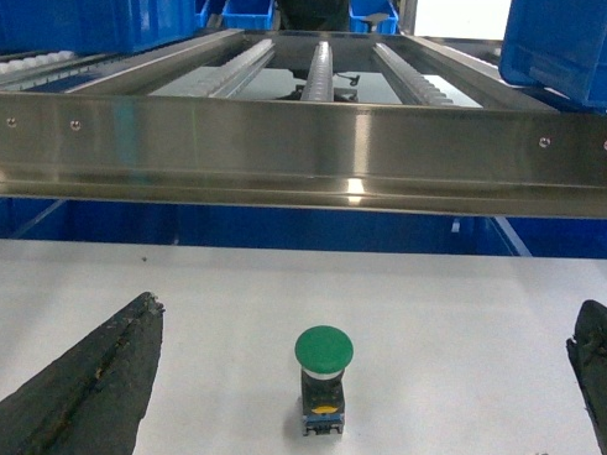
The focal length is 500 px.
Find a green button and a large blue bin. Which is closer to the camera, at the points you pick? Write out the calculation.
Green button: pixel (324, 349), depth ≈ 32.3 cm
Large blue bin: pixel (82, 0), depth ≈ 88.1 cm
Depths: 32.3 < 88.1
Closer: green button
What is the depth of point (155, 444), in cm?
34.1
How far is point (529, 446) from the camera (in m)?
0.348
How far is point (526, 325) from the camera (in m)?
0.456
